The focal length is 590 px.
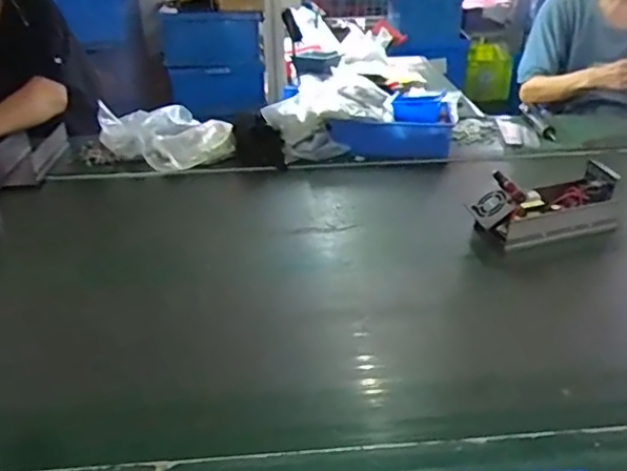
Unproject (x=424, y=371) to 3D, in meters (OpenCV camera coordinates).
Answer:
(0.147, 0.180, 0.786)

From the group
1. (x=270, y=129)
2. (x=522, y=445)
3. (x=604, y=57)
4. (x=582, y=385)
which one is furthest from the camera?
(x=604, y=57)

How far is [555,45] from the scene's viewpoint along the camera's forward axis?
1.887 metres

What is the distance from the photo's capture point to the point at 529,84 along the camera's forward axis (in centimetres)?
188.1

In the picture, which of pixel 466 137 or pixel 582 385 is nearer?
pixel 582 385

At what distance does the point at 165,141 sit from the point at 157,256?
441mm

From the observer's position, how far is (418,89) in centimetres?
179.9

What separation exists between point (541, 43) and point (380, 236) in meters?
1.122

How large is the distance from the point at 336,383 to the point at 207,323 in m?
0.361

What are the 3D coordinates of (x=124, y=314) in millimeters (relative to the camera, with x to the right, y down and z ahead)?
(-338, 142, 1063)

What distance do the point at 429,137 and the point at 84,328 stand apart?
0.857m

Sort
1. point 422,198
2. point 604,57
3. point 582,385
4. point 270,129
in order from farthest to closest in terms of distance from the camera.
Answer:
point 604,57, point 270,129, point 422,198, point 582,385

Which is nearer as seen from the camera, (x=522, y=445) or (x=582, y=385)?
(x=522, y=445)

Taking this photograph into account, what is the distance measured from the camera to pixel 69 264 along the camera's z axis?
1103 millimetres

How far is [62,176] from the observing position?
141.3 cm

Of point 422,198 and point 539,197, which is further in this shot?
point 422,198

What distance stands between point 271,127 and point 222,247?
454 mm

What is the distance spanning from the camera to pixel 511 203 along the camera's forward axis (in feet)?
3.320

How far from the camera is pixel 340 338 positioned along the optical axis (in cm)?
84.1

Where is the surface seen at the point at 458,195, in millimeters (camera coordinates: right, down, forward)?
(310, -87, 1273)

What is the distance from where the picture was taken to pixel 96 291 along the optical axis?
3.507 feet

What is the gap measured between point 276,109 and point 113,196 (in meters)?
0.446

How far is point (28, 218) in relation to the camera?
1.338 m
